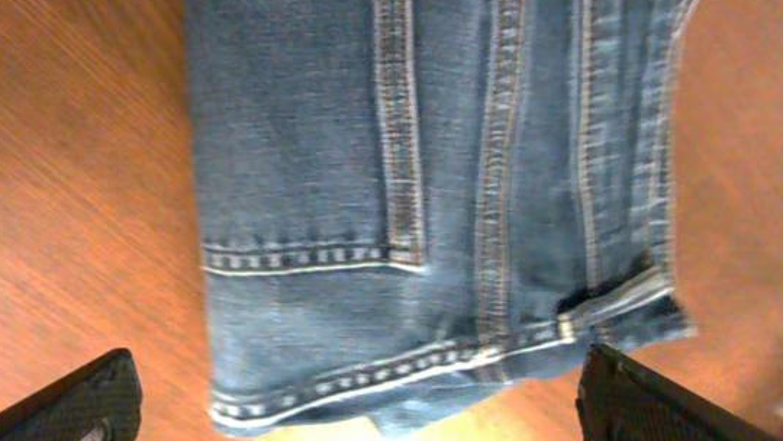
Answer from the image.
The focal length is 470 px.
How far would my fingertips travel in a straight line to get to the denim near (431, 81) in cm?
Roughly 12.9 cm.
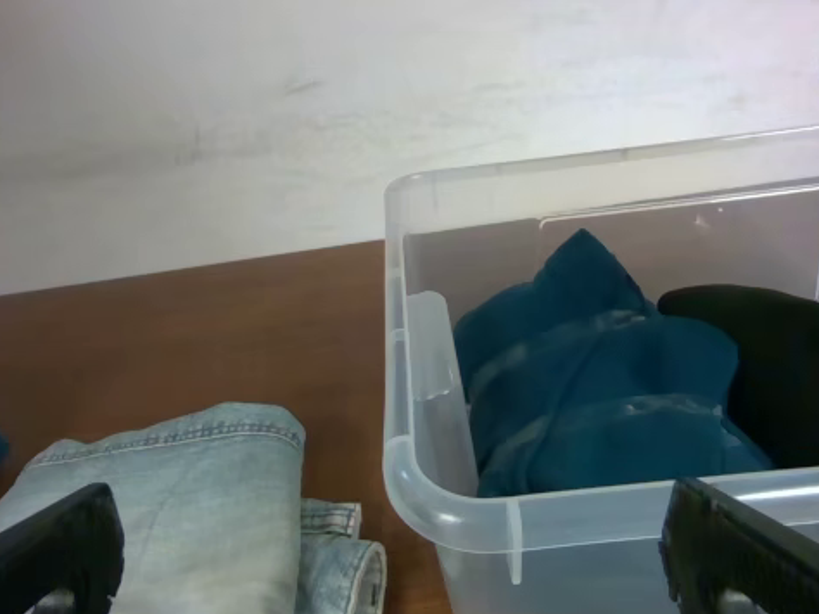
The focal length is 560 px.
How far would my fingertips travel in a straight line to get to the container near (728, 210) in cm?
Roughly 36.3 cm.
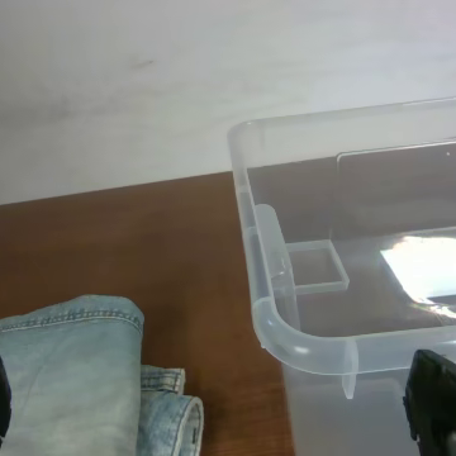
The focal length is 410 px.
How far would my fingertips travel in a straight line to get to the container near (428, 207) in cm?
Roughly 36.9 cm.
